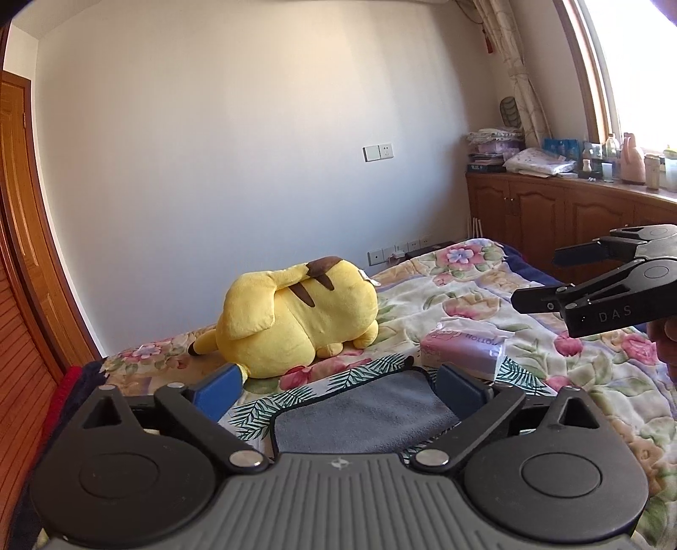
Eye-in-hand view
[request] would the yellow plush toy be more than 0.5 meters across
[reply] no
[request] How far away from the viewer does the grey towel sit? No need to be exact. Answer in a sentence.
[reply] It's 0.50 meters away.
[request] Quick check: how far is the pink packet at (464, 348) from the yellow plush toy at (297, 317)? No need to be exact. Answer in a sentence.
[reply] I get 0.36 meters.
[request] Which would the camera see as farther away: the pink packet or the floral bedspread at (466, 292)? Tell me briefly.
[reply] the floral bedspread
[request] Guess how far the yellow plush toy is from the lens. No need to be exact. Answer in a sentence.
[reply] That's 0.69 meters.
